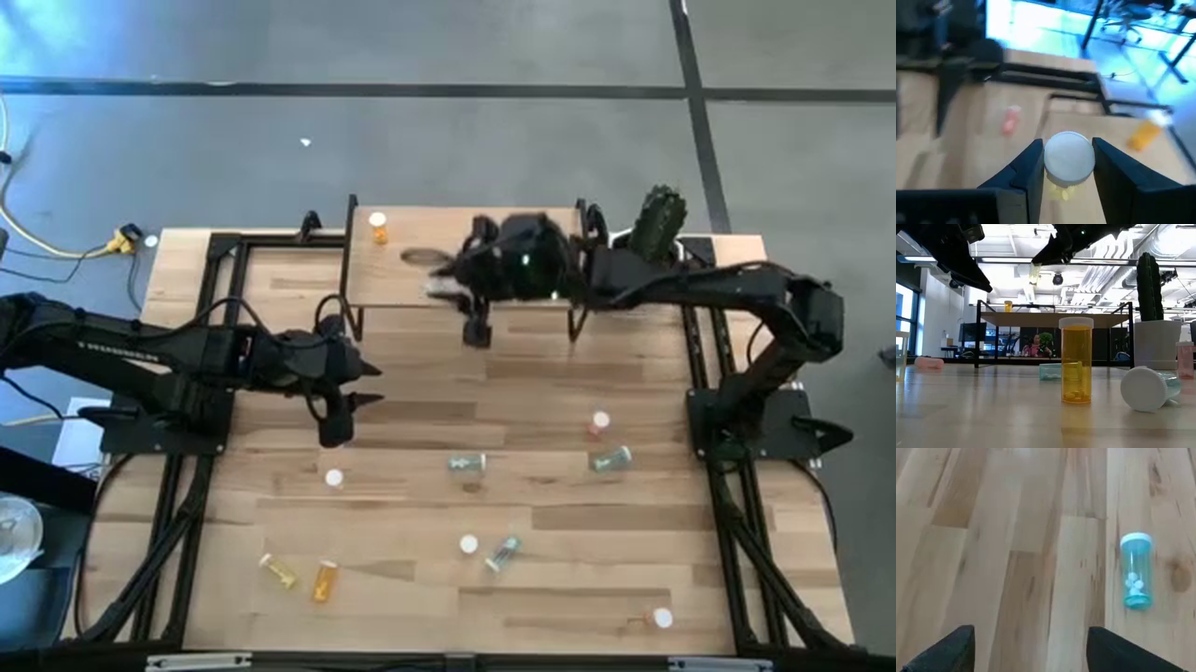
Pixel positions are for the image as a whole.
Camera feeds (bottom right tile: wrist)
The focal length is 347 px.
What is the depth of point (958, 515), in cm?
34.5
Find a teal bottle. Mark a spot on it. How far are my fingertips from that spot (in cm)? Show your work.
Where the fingertips would meet: pixel (1038, 643), depth ≈ 11.0 cm
Teal bottle: pixel (1135, 571), depth ≈ 29.5 cm
Forward = object depth − fingertip depth = 29.5 − 11.0 = 18.5 cm
Right of the fingertips ≈ 10.0 cm
Down from the fingertips ≈ -2.9 cm
Total distance = √(forward² + right² + down²) = √(18.5² + 10.0² + (-2.9)²) = 21.2 cm
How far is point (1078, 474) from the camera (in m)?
0.371
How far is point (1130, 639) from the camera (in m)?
0.273
